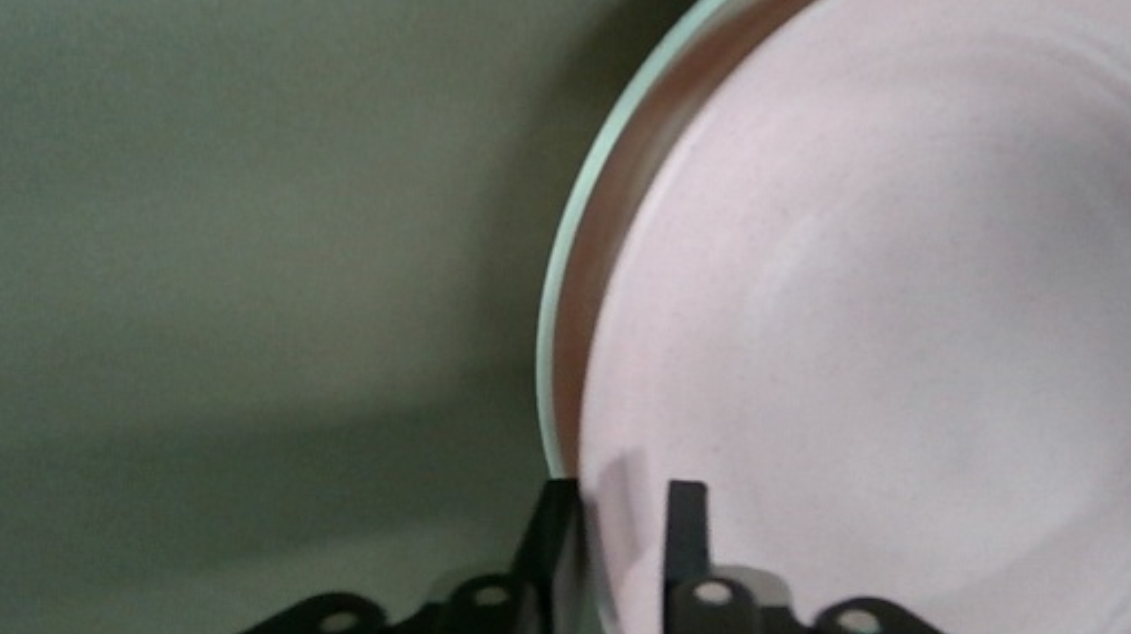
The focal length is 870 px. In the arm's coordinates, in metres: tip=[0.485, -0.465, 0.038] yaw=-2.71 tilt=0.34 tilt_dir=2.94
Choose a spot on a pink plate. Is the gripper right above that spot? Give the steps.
Pink plate: pixel (980, 296)
Where the gripper would land: (621, 557)
Gap right in the image ≈ 0.091 m
Gap up in the image ≈ 0.036 m
Image right, in the arm's axes = (cos(yaw), sin(yaw)) = (cos(-2.71), sin(-2.71)) = (-0.908, -0.418)
Image up, in the arm's axes = (-sin(yaw), cos(yaw)) = (0.418, -0.908)
Move = gap right × image right + gap up × image up = 0.091 × (-0.908, -0.418) + 0.036 × (0.418, -0.908) = (-0.068, -0.071) m
New position = tip + move = (0.485, -0.465) + (-0.068, -0.071) = (0.417, -0.536) m
Distance to move = √((-0.068)² + (-0.071)²) = 0.098 m
Lined up (within 0.02 m)? 0.098 ≥ 0.02, so no
